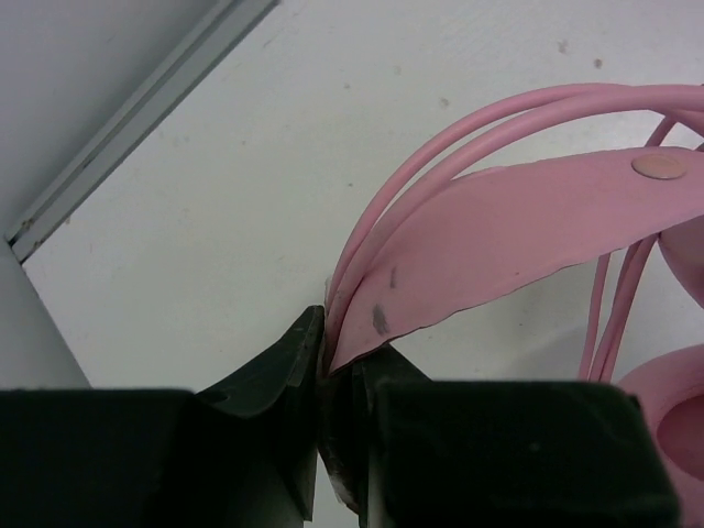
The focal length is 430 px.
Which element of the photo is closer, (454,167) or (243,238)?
(454,167)

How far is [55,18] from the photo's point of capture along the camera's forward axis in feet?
1.145

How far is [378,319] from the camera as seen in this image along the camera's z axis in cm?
10.3

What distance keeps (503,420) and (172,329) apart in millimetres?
445

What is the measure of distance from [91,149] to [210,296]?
220 millimetres

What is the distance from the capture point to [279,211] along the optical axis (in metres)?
0.381

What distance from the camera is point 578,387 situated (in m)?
0.034

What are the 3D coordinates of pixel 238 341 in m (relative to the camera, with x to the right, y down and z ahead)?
(-0.111, 0.068, 0.408)

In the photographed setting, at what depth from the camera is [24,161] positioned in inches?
17.86

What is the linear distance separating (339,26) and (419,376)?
13.63 inches

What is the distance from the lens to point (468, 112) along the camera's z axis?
0.326 metres

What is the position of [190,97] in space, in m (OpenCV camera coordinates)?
(-0.153, -0.161, 0.399)

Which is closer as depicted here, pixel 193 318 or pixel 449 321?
pixel 449 321

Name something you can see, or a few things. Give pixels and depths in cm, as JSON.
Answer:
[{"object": "headband", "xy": [506, 231], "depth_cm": 9.9}]

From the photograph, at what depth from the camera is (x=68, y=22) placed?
0.358 m

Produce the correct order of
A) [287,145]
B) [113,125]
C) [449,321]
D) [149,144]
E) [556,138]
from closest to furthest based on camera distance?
[556,138] < [449,321] < [287,145] < [149,144] < [113,125]

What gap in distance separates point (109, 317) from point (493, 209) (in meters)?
0.461

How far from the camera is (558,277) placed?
31.9 centimetres
